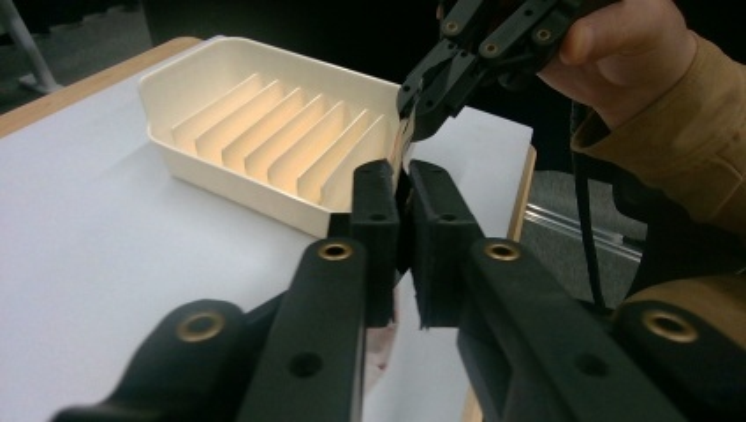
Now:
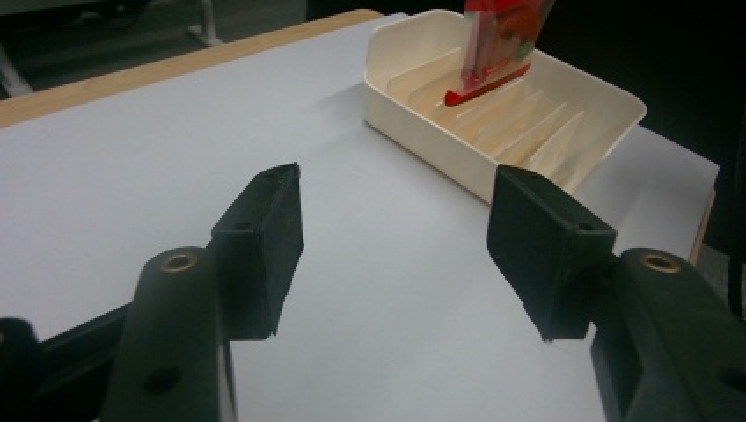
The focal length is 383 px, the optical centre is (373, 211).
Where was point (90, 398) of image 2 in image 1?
on the gripper
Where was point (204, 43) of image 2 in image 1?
[43, 91]
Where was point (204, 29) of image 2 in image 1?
[39, 77]
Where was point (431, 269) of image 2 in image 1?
hidden
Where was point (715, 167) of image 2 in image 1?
[529, 131]
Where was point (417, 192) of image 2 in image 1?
[232, 239]
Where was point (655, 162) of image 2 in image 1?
[476, 139]
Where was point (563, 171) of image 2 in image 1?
hidden
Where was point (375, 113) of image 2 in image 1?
[173, 165]
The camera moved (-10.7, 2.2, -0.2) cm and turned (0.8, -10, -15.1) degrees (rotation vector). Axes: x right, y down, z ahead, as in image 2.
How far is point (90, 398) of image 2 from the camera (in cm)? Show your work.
In image 1: it moves with the camera, so can't triangulate
Estimated depth ≈ 6.4 cm
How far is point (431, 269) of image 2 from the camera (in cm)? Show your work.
In image 1: hidden, so can't triangulate
Estimated depth ≈ 29.4 cm
